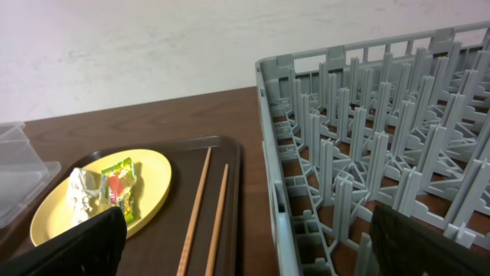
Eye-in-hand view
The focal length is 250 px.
**Question:** If the robot moves its gripper to the right, does the gripper move toward the plate at (51, 221)?
(A) No
(B) Yes
**Answer:** A

**Question:** Which way, left or right, should the chopstick at (189, 236) be dragged across the image to reach the plate at (51, 221)?
(A) right
(B) left
**Answer:** B

**Question:** Would the fingertips undershoot the level of the chopstick at (189, 236) were the gripper moved 8 centimetres forward along its axis?
(A) Yes
(B) No
**Answer:** A

